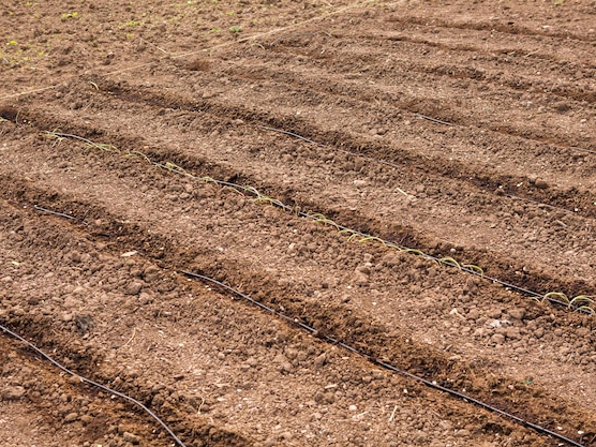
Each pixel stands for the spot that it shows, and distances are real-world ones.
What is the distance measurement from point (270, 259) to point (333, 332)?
75 centimetres

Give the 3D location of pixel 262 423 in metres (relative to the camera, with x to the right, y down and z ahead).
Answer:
(-0.17, 0.95, 3.89)

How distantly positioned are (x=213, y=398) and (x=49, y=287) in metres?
1.39

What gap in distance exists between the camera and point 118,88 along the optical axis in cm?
729

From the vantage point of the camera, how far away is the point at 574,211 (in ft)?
17.5

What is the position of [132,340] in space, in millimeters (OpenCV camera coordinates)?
(-896, 632, 4438)

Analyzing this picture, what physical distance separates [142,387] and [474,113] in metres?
3.61

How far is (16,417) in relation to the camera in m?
3.99

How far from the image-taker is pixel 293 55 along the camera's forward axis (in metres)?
7.70

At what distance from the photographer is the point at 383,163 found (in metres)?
5.90

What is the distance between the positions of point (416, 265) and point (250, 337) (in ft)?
3.66

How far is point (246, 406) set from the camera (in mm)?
3993

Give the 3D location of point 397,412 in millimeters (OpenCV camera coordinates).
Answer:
(476, 906, 3929)

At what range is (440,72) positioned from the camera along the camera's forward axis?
717 centimetres

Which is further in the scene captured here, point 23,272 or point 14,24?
point 14,24

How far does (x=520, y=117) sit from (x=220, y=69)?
2768 mm

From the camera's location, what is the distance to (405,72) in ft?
23.6

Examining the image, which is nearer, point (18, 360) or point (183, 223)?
point (18, 360)

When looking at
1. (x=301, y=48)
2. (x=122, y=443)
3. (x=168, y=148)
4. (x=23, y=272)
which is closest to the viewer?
(x=122, y=443)

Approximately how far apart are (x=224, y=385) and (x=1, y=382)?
1.15 meters

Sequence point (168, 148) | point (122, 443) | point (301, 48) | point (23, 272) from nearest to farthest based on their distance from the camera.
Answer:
point (122, 443), point (23, 272), point (168, 148), point (301, 48)

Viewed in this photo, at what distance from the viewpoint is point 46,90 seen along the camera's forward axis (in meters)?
7.31

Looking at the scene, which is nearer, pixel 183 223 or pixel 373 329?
pixel 373 329
